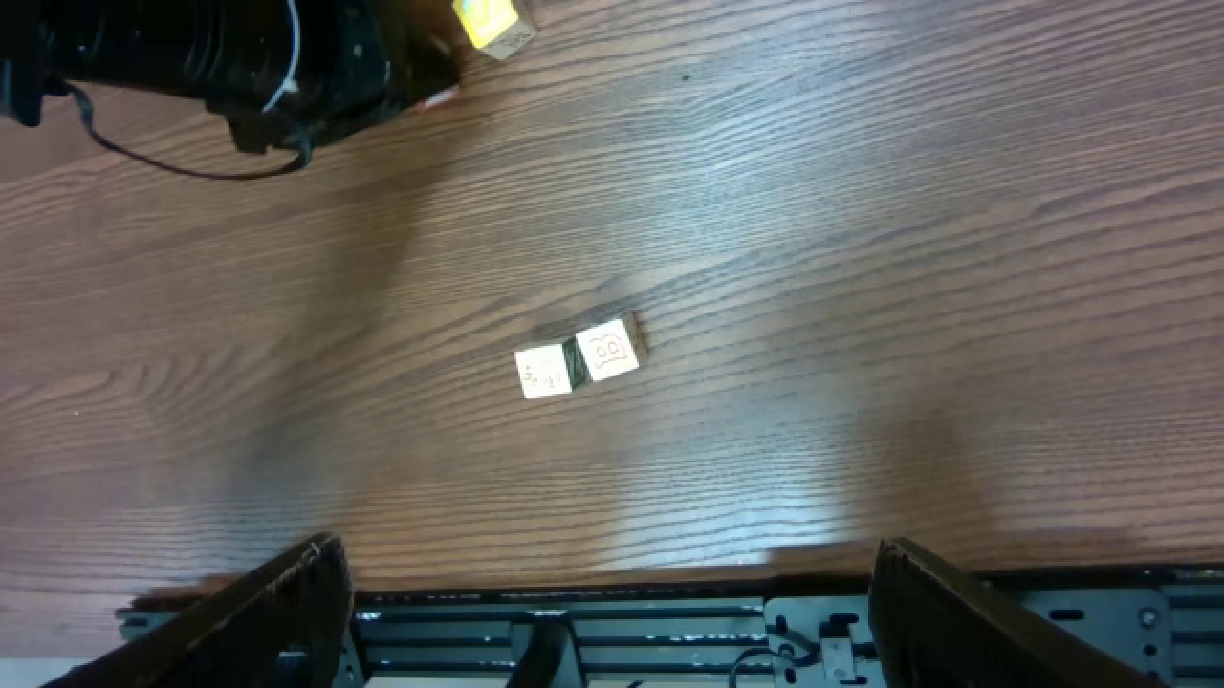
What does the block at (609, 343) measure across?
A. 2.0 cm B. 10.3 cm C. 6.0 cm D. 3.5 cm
D. 3.5 cm
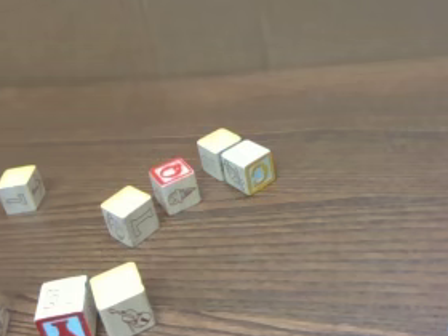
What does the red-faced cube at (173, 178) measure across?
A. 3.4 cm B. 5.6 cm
A. 3.4 cm
